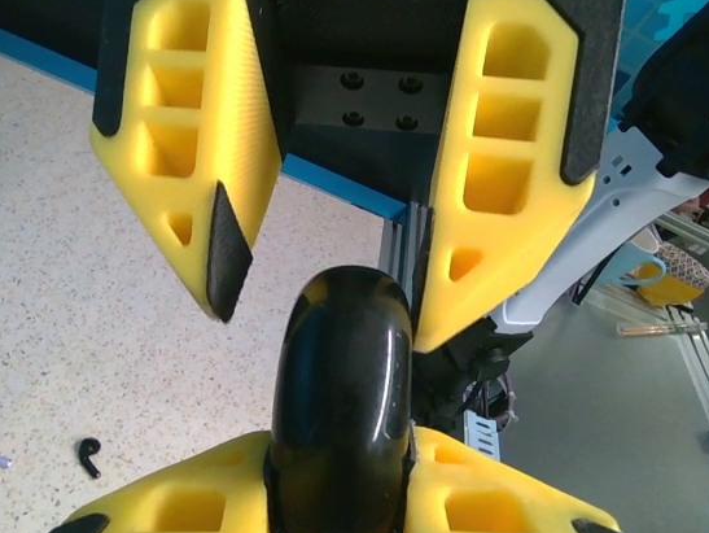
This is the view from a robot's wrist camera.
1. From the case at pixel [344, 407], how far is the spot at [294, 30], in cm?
10 cm.
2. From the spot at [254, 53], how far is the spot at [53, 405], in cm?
41 cm.
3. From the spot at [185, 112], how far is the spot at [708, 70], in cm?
35 cm.
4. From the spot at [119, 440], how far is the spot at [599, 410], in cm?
59 cm.
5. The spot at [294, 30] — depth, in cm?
13 cm.
